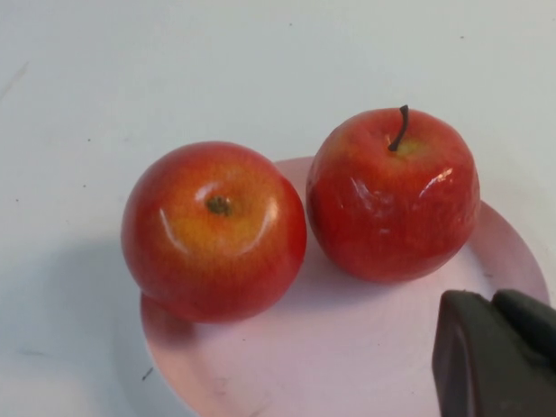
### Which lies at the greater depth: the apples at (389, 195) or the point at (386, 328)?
The point at (386, 328).

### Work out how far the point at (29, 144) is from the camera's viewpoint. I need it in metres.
0.286 metres.

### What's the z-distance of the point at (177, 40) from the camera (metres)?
0.347 metres.

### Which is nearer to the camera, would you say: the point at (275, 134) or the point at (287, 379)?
The point at (287, 379).

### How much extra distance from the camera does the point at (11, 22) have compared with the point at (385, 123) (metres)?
0.158 metres.

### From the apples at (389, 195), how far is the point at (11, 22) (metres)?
0.307 metres.

